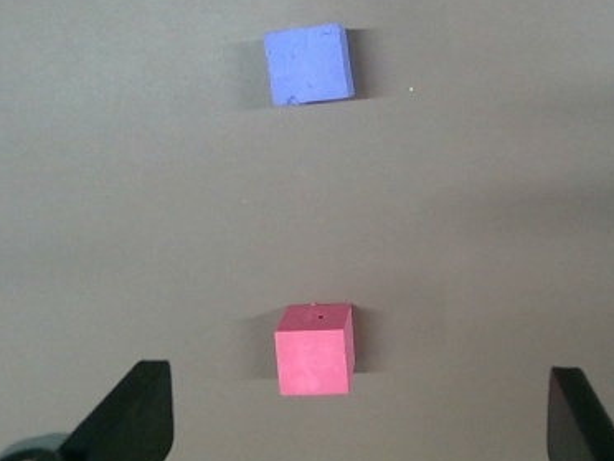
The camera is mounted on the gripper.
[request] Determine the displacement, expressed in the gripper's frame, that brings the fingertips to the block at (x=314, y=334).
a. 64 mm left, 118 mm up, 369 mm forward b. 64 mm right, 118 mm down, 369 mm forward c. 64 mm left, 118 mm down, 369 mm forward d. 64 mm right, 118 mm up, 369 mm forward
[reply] c
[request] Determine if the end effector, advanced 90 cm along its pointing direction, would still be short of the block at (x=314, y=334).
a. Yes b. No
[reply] b
